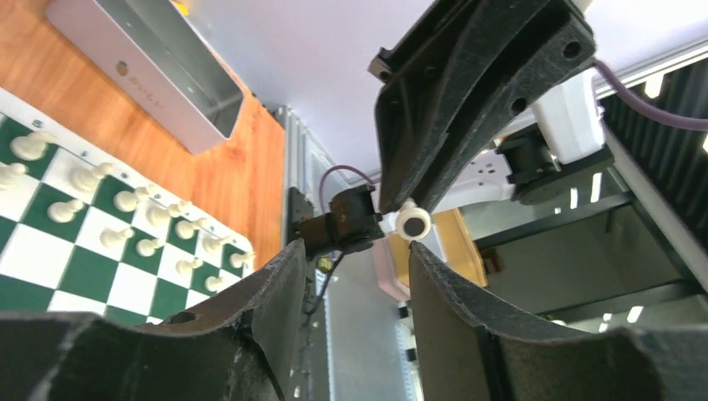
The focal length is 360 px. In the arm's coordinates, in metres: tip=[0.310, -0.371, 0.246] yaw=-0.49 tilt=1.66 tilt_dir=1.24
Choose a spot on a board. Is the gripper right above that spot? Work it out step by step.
Board: pixel (67, 275)
Going straight down, the gripper lands at: (34, 372)
Error right in the image ≈ -0.021 m (as if seen from straight overhead; perspective puts the point's pixel right of the landing spot)
Error up in the image ≈ 0.063 m
Image right, in the arm's axes = (cos(yaw), sin(yaw)) = (cos(-0.49), sin(-0.49)) = (0.882, -0.471)
Image up, in the arm's axes = (-sin(yaw), cos(yaw)) = (0.471, 0.882)
Move = error right · image right + error up · image up = -0.021 · (0.882, -0.471) + 0.063 · (0.471, 0.882) = (0.011, 0.065) m
New position = tip + move = (0.310, -0.371) + (0.011, 0.065) = (0.321, -0.306) m
Distance to move = √(0.011² + 0.065²) = 0.066 m
Lined up (within 0.02 m)? 0.066 ≥ 0.02, so no
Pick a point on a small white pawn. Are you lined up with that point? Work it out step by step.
Small white pawn: pixel (63, 210)
Going straight down, the gripper lands at: (34, 372)
Error right in the image ≈ -0.053 m (as if seen from straight overhead; perspective puts the point's pixel right of the landing spot)
Error up in the image ≈ 0.099 m
Image right, in the arm's axes = (cos(yaw), sin(yaw)) = (cos(-0.49), sin(-0.49)) = (0.882, -0.471)
Image up, in the arm's axes = (-sin(yaw), cos(yaw)) = (0.471, 0.882)
Move = error right · image right + error up · image up = -0.053 · (0.882, -0.471) + 0.099 · (0.471, 0.882) = (0.000, 0.112) m
New position = tip + move = (0.310, -0.371) + (0.000, 0.112) = (0.310, -0.259) m
Distance to move = √(0.000² + 0.112²) = 0.112 m
Lined up (within 0.02 m)? 0.112 ≥ 0.02, so no
